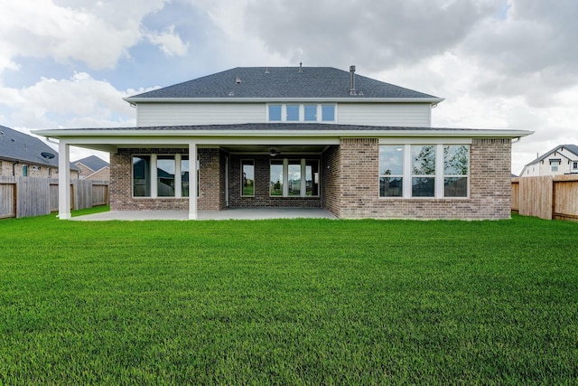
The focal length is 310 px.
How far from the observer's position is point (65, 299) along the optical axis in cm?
345

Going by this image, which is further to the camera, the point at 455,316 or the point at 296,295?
the point at 296,295

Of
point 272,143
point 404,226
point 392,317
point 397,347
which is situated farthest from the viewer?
point 272,143

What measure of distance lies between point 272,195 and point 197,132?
19.8ft

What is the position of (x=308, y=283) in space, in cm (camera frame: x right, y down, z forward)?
(25, 116, 397)

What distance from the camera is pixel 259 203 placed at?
15547 millimetres

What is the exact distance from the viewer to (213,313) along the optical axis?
10.2 feet

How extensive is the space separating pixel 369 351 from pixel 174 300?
7.08 feet

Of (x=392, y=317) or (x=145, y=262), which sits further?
(x=145, y=262)

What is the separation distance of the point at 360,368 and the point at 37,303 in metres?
3.43

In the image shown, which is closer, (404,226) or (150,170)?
(404,226)

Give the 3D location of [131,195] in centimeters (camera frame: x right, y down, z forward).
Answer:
(-708, 12, 1384)

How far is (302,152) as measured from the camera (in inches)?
600

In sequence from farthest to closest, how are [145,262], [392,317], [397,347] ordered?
[145,262] → [392,317] → [397,347]

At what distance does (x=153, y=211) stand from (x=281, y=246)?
9399 millimetres

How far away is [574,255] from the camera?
548cm

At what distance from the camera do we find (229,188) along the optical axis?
50.8 ft

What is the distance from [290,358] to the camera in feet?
7.60

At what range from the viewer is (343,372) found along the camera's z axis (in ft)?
7.04

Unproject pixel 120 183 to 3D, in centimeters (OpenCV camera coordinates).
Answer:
(-755, -45, 1381)

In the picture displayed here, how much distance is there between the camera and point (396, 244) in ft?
20.9

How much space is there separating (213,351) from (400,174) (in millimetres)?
9705

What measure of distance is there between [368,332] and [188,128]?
11150 millimetres
